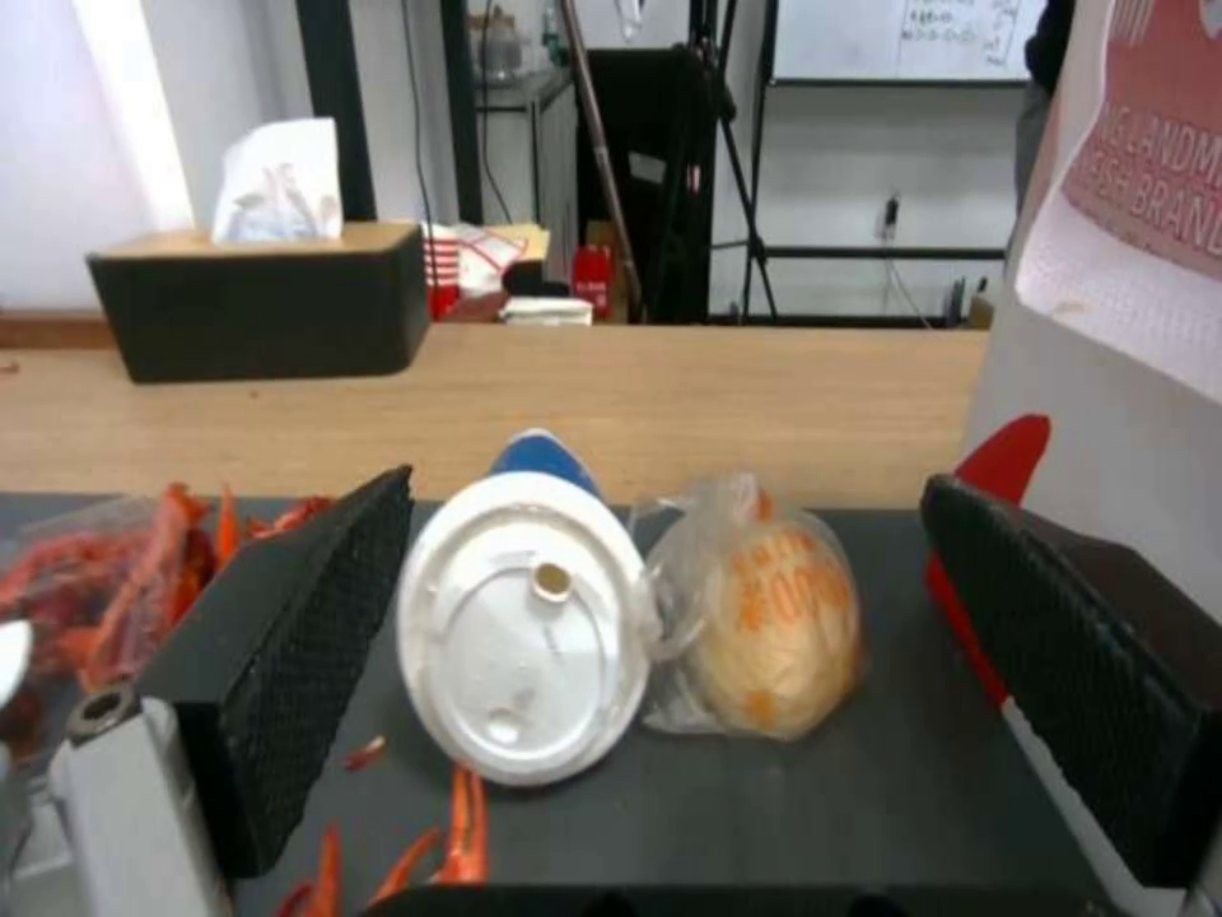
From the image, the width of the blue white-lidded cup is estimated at 9 centimetres.
